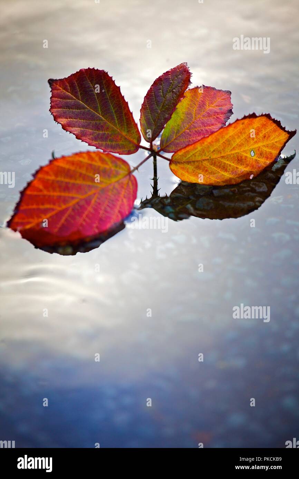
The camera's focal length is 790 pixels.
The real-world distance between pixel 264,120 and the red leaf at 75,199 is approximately 95 mm.
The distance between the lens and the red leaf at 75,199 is 340 mm.
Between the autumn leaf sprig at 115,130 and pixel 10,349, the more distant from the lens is the autumn leaf sprig at 115,130.
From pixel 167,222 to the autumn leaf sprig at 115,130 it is 52 mm.
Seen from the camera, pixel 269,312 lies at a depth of 326 mm.
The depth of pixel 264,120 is 361 mm.
